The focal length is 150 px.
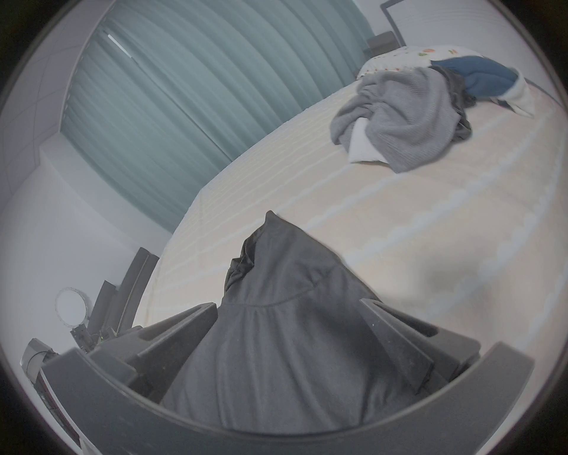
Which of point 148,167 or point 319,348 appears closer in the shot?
point 319,348

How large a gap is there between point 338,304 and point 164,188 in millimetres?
2095

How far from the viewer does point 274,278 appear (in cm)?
19.0

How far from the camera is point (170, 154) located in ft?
4.110

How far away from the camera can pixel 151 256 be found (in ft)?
5.514

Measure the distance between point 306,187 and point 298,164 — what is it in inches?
4.52

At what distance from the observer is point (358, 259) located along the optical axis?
148 millimetres

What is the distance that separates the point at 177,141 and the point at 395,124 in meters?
1.698

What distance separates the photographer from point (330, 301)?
0.136 metres

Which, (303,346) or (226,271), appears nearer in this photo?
(303,346)

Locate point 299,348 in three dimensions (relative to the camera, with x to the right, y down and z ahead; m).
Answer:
(0.016, 0.116, 0.123)

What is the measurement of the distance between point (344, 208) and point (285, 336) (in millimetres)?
171

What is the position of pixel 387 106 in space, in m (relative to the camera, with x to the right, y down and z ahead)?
(0.154, -0.177, 0.161)

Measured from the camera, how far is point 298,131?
21.95 inches

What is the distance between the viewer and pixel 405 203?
0.482 feet

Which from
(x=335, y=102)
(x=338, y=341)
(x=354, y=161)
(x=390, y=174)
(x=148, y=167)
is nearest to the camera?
(x=338, y=341)

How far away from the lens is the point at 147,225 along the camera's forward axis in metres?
1.750

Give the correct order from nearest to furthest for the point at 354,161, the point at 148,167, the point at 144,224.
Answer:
1. the point at 354,161
2. the point at 148,167
3. the point at 144,224

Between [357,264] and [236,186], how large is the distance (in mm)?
534

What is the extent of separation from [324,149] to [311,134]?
16.9 cm

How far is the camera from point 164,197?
5.284 ft

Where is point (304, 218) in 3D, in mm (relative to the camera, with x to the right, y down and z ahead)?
(33, -14, 233)

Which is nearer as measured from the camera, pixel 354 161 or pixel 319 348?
pixel 319 348
